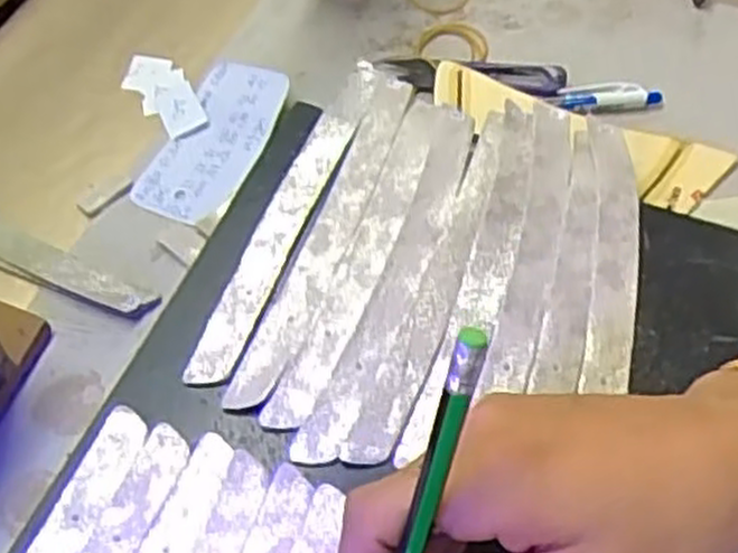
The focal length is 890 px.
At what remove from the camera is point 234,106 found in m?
0.489

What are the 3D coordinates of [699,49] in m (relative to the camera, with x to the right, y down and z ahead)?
(0.193, -0.133, 0.524)

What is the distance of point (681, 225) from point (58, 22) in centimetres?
37.8

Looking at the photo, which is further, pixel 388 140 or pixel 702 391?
pixel 388 140

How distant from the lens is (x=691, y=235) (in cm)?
39.2

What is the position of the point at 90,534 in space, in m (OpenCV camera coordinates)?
(-0.101, 0.094, 0.321)

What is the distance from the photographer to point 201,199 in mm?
462

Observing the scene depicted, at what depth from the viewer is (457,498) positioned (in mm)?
241

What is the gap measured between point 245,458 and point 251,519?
24 mm

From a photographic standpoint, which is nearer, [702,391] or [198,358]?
[702,391]

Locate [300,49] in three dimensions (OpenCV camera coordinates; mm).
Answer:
(-40, -132, 522)

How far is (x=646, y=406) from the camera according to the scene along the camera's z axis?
0.269 metres

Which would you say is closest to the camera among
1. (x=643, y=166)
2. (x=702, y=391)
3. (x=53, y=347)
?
(x=702, y=391)

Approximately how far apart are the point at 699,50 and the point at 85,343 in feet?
1.246

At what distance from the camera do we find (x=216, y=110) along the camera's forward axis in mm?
489

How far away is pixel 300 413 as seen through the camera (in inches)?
13.66

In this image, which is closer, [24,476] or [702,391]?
[702,391]

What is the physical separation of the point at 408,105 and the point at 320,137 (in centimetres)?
4.8

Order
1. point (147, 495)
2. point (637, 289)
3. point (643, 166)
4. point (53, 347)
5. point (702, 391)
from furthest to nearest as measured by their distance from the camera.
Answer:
point (643, 166) > point (53, 347) > point (637, 289) > point (147, 495) > point (702, 391)

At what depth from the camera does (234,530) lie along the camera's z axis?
1.056 feet

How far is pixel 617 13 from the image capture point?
540mm

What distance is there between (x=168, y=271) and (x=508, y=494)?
247 millimetres

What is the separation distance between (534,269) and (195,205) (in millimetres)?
183
